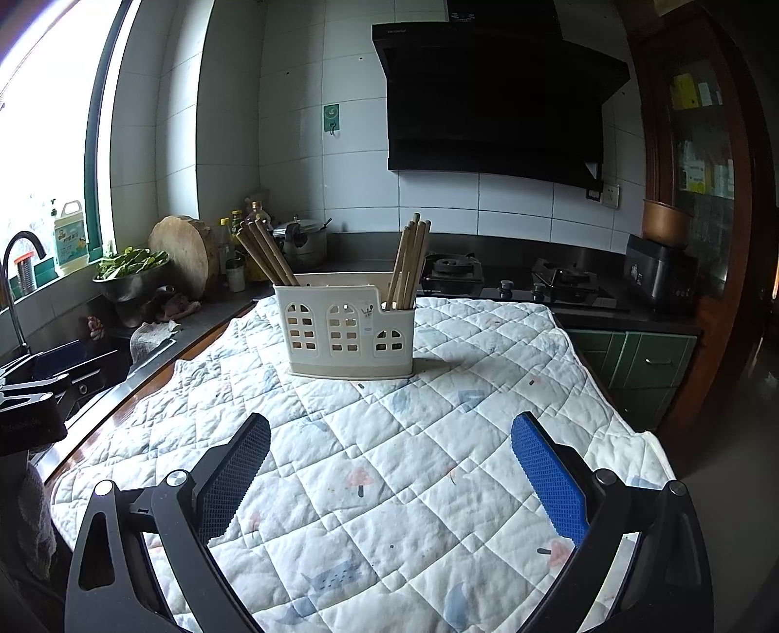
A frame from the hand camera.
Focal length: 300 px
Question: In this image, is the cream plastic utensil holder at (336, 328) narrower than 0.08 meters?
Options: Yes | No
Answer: No

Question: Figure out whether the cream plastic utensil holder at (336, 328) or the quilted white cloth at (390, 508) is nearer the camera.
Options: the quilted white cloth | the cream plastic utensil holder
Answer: the quilted white cloth

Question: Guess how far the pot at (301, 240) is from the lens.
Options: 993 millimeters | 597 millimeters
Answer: 993 millimeters

